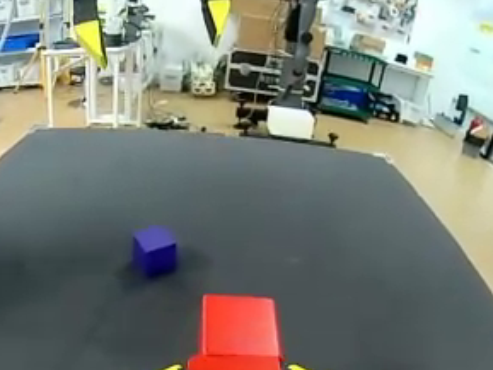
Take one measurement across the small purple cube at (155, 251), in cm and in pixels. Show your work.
Real size ≈ 4.3 cm
Edges: (155, 227), (155, 275)
Size in the image = 275 - 227 = 48 px
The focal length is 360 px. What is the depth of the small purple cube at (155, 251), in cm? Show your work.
Depth = focal length * real size / size in the image = 360 * 4.3 / 48 = 32.2 cm
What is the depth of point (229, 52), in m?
3.328
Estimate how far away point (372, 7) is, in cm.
339.1
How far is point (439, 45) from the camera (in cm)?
360.7
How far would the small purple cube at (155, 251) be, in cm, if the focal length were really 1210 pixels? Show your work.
Depth = focal length * real size / size in the image = 1210 * 4.3 / 48 = 108.4 cm
